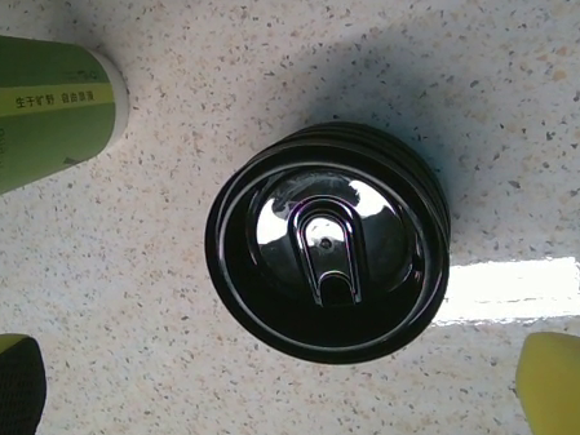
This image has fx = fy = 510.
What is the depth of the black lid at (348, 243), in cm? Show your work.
Physical size ≈ 8.7 cm
Edge pixels: (206, 239), (447, 246)
Apparent size = √((447 - 206)² + (246 - 239)²) = 241 px
Distance = focal length × physical size / apparent size = 510 × 8.7 / 241 = 18.4 cm
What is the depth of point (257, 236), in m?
0.208
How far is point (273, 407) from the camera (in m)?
0.283
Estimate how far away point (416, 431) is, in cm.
24.6
